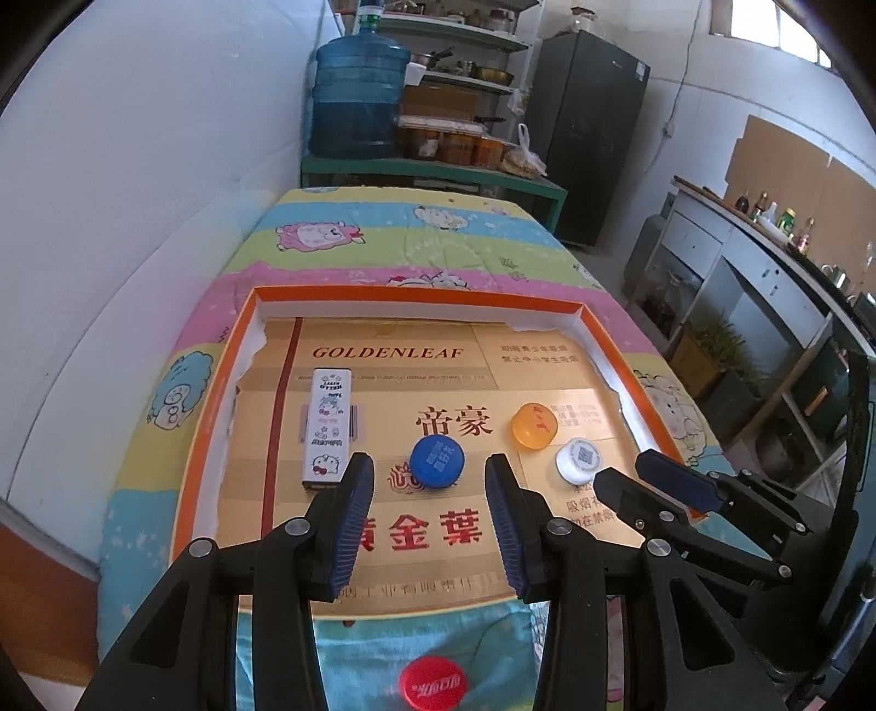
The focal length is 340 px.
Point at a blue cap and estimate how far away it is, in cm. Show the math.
Location: (436, 458)
Edge pixels: (409, 461), (464, 461)
Size in pixels = 464 - 409 = 55 px
Actual size ≈ 3.0 cm
Depth = focal length * actual size / size in pixels = 340 * 3.0 / 55 = 18.5 cm
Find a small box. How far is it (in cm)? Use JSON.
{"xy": [327, 440], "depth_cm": 17.9}
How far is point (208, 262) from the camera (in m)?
0.298
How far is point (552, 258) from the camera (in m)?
0.466
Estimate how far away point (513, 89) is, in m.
1.390
